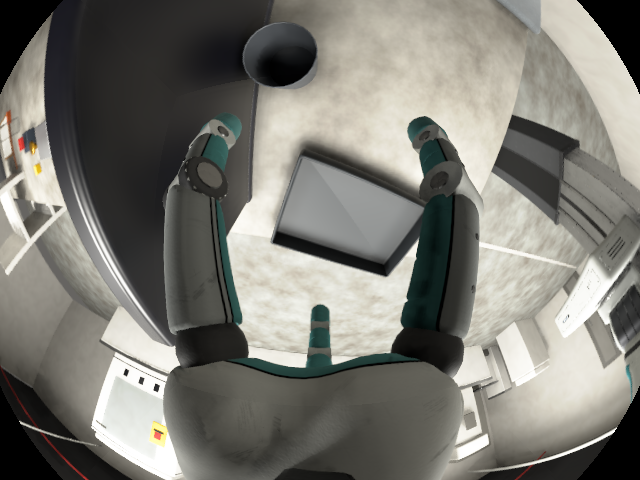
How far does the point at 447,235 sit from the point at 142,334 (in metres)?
4.267

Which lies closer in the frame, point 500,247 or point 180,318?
point 180,318

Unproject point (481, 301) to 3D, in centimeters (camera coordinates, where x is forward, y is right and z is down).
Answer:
(226.0, 224.3, 85.4)

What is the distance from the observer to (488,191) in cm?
129.6

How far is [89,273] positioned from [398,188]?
4.788m

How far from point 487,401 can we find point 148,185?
757.6 centimetres

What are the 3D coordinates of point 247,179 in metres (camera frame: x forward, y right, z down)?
(0.384, -0.141, -0.118)

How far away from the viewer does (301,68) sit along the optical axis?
29.0 cm

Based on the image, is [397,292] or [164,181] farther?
[397,292]

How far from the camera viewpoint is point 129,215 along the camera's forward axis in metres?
0.101

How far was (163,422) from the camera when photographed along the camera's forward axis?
1.661 metres

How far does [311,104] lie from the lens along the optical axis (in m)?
0.335

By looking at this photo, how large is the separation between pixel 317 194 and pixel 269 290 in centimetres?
176.4

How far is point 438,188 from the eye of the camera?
5.7cm

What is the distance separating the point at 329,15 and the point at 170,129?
348mm

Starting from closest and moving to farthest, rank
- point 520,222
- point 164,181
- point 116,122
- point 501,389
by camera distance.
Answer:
point 116,122
point 164,181
point 520,222
point 501,389

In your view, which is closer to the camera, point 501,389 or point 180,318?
point 180,318

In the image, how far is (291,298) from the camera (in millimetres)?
2102

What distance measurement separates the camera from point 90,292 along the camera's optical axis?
2.651 m

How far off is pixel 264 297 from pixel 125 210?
7.063ft

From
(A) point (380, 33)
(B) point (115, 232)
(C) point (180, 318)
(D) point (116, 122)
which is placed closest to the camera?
(C) point (180, 318)

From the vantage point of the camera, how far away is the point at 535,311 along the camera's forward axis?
2.828 metres

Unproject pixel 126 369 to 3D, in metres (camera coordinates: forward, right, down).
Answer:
(2.016, -3.281, 2.196)
